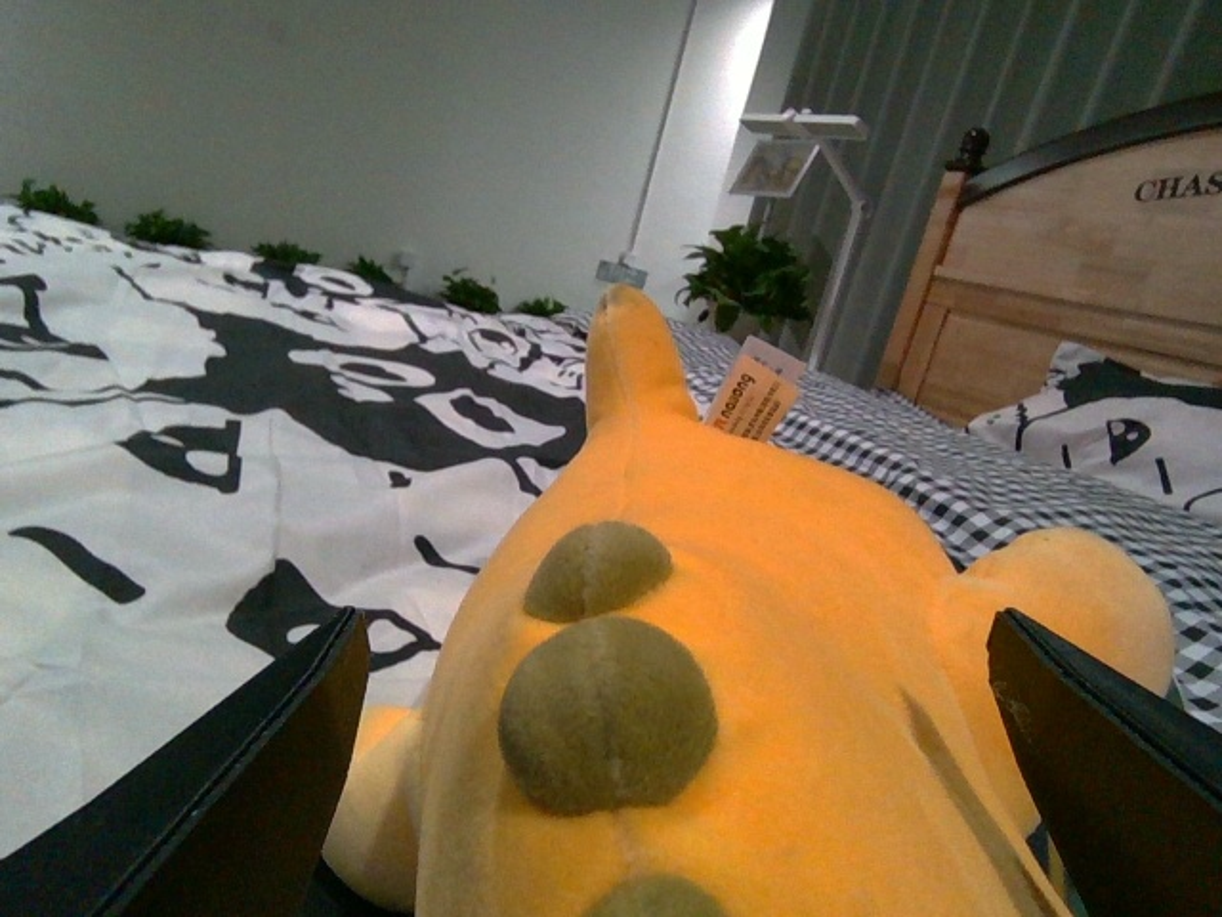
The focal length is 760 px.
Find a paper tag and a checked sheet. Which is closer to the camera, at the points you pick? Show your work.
Paper tag: pixel (753, 390), depth ≈ 23.0 cm
Checked sheet: pixel (898, 459), depth ≈ 67.7 cm
Comparison: 23.0 < 67.7
Closer to the camera: paper tag
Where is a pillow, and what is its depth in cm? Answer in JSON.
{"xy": [1125, 430], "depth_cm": 109.9}
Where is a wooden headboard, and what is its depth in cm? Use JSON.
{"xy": [1070, 249], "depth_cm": 147.2}
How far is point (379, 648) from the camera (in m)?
0.267
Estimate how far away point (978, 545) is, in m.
0.544
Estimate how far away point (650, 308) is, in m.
0.237
